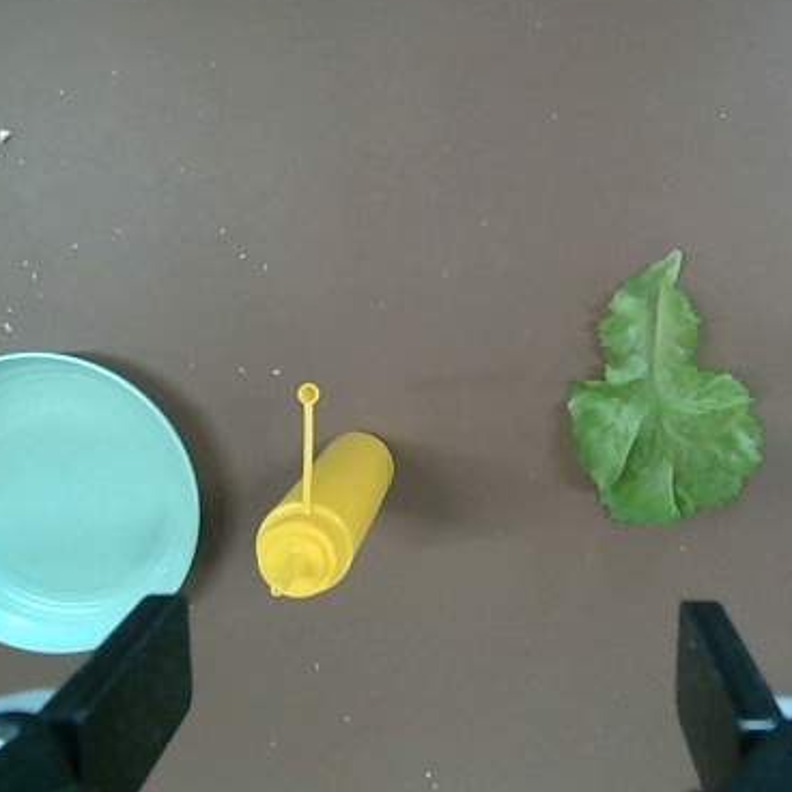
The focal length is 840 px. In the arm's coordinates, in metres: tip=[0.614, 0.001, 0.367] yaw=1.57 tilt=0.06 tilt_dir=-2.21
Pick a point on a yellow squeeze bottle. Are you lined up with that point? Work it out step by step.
Yellow squeeze bottle: pixel (310, 536)
Where the gripper would land: (500, 362)
Error right in the image ≈ -0.085 m
Error up in the image ≈ -0.061 m
Image right, in the arm's axes = (cos(yaw), sin(yaw)) = (cos(1.57), sin(1.57)) = (0.001, 1.000)
Image up, in the arm's axes = (-sin(yaw), cos(yaw)) = (-1.000, 0.001)
Move = error right * image right + error up * image up = -0.085 * (0.001, 1.000) + (-0.061) * (-1.000, 0.001) = (0.061, -0.085) m
New position = tip + move = (0.614, 0.001) + (0.061, -0.085) = (0.675, -0.084) m
Distance to move = sqrt(0.061^2 + (-0.085)^2) = 0.105 m
Lined up (within 0.02 m)? 0.105 >= 0.02, so no
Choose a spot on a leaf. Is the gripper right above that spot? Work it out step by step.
Leaf: pixel (670, 435)
Where the gripper would land: (500, 362)
Error right in the image ≈ 0.107 m
Error up in the image ≈ -0.046 m
Image right, in the arm's axes = (cos(yaw), sin(yaw)) = (cos(1.57), sin(1.57)) = (0.001, 1.000)
Image up, in the arm's axes = (-sin(yaw), cos(yaw)) = (-1.000, 0.001)
Move = error right * image right + error up * image up = 0.107 * (0.001, 1.000) + (-0.046) * (-1.000, 0.001) = (0.046, 0.107) m
New position = tip + move = (0.614, 0.001) + (0.046, 0.107) = (0.660, 0.108) m
Distance to move = sqrt(0.046^2 + 0.107^2) = 0.116 m
Lined up (within 0.02 m)? 0.116 >= 0.02, so no
